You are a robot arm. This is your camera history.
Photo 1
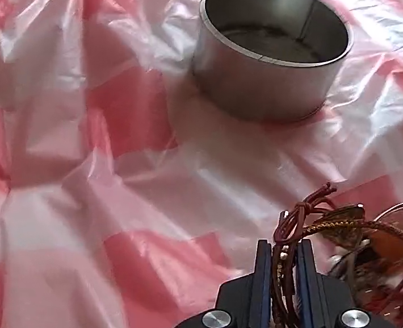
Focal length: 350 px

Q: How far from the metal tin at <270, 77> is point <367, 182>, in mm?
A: 83 mm
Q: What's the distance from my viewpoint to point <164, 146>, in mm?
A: 190 mm
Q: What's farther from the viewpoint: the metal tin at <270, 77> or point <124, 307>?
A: the metal tin at <270, 77>
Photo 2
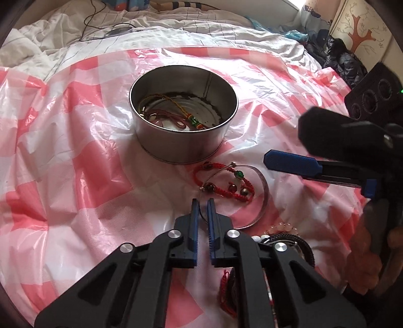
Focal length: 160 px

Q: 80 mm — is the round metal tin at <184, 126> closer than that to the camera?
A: no
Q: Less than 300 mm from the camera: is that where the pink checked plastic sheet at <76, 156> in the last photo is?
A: yes
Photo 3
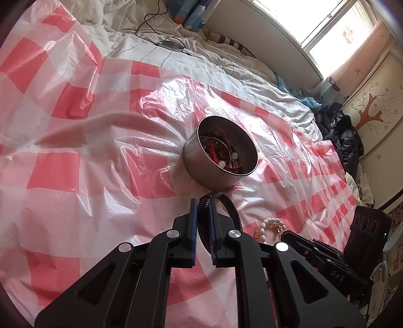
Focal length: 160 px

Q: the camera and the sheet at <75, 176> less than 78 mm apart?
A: no
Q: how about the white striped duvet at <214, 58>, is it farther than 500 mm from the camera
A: yes
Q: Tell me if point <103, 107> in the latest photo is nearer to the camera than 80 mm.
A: no
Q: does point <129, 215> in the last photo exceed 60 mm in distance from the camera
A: yes
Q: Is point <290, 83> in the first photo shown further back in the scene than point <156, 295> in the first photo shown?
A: yes
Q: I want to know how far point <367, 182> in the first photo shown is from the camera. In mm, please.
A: 187 mm
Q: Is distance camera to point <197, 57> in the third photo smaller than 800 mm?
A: yes
